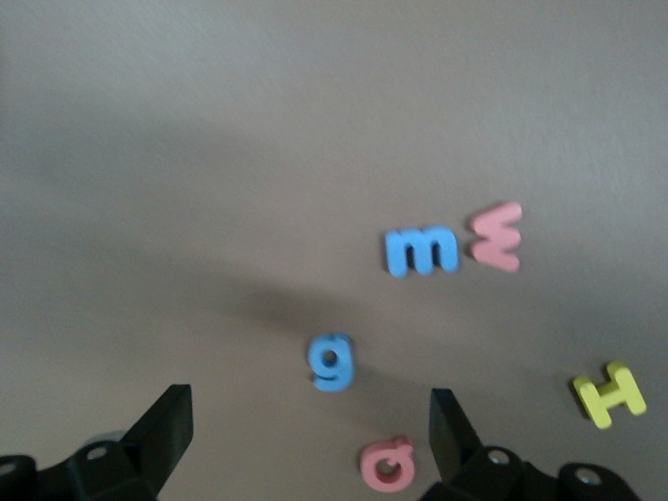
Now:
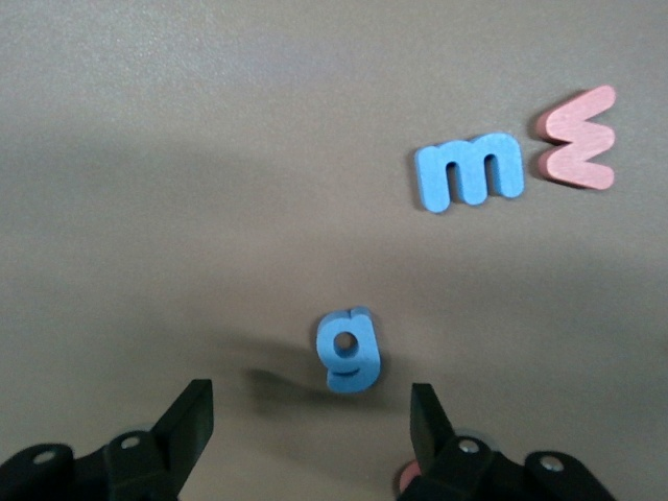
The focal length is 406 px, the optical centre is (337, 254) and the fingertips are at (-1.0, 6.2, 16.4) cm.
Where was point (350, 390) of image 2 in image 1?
[329, 390]
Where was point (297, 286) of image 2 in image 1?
[298, 314]
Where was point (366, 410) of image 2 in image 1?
[340, 404]
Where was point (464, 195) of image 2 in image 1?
[417, 268]
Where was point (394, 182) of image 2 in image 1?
[368, 251]
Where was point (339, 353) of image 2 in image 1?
[324, 363]
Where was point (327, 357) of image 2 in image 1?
[315, 365]
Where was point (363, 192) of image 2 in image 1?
[347, 256]
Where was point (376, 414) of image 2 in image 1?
[346, 407]
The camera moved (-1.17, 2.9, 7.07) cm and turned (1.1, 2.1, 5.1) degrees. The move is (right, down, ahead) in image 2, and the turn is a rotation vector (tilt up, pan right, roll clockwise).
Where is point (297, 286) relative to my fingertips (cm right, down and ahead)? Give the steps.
Same point in image 1: (298, 314)
Lens distortion: small
Without the rotation = (298, 314) rotated by (-1.1, -2.1, -5.1) degrees = (289, 326)
Parallax in y = 326 - 286 = 40 px
Pixels from centre = 326 - 254 = 72 px
Depth = (focal length · move down - pixels from centre · move ahead) / parallax = (406 · 2.9 - 72 · 7.07) / 40 = (1177.4 - 509.04) / 40 = 668.36 / 40 = 16.7 cm
Right of the camera = (x - centre x) · depth / focal length = (297 - 337) · 16.7 / 406 = -1.6 cm
Down from the camera = (y - centre y) · depth / focal length = (286 - 254) · 16.7 / 406 = 1.3 cm
Offset = (right, down, depth) - fingertips = (-1.6, 1.3, 16.7) - (-1.0, 6.2, 16.4) = (-0.6, -4.9, 0.3) cm
Would the fingertips close on that exact spot? no
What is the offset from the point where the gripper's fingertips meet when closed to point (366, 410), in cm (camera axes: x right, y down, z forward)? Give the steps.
Same point in image 1: (340, 404)
Lens distortion: small
Without the rotation = (340, 404) rotated by (-1.1, -2.1, -5.1) degrees = (339, 413)
Parallax in x = 339 - 366 = -27 px
Pixels from centre = 339 - 337 = 2 px
Depth = (focal length · move right - pixels from centre · move ahead) / parallax = (406 · (-1.17) - 2 · 7.07) / (-27) = (-475.02 - 14.14) / (-27) = -489.16 / (-27) = 18.1 cm
Right of the camera = (x - centre x) · depth / focal length = (366 - 337) · 18.1 / 406 = 1.3 cm
Down from the camera = (y - centre y) · depth / focal length = (410 - 254) · 18.1 / 406 = 7.0 cm
Offset = (right, down, depth) - fingertips = (1.3, 7.0, 18.1) - (-1.0, 6.2, 16.4) = (2.3, 0.8, 1.7) cm
Would the fingertips close on that exact spot? no
